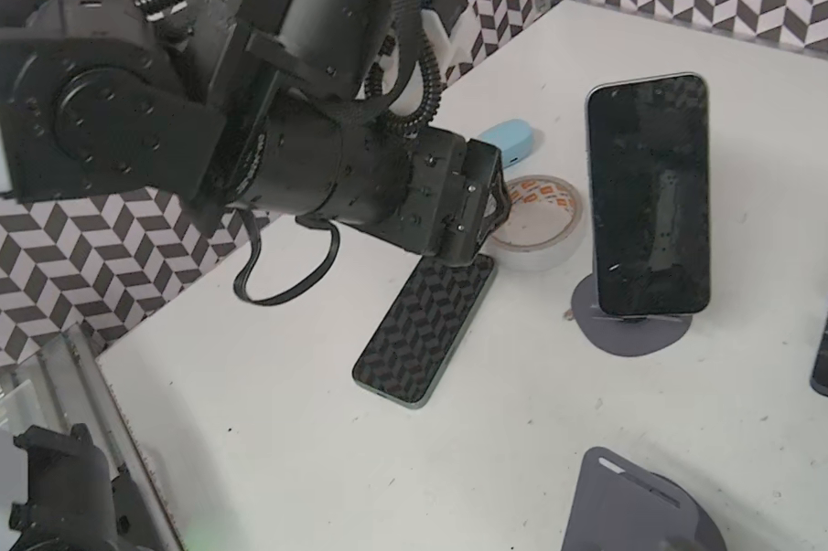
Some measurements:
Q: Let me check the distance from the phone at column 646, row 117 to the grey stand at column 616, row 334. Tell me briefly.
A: They're about 16.2 cm apart.
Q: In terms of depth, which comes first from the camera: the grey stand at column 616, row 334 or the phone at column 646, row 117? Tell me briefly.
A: The closer one is the phone.
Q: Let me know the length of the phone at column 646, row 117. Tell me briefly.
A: 14.4 cm end to end.
